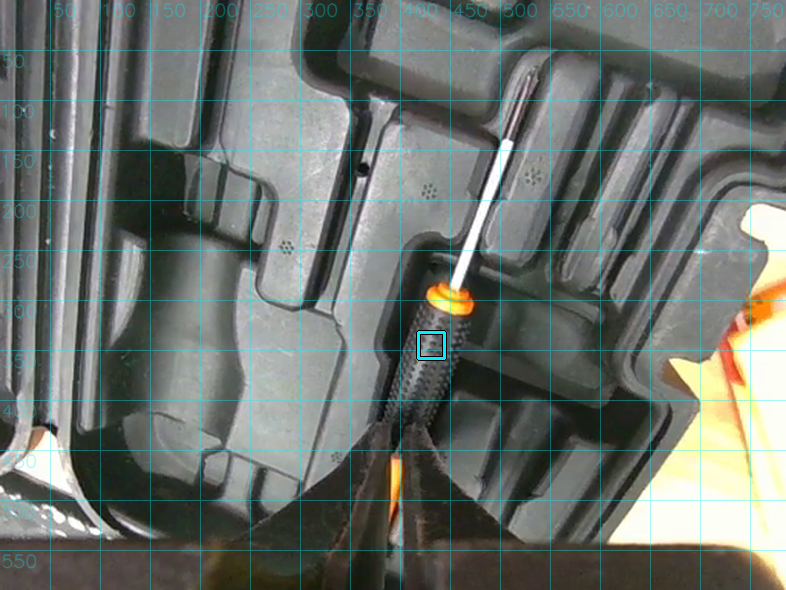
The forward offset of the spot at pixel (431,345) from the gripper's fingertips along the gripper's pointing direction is 0.3 inches.
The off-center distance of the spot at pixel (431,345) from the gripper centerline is 0.3 inches to the right.
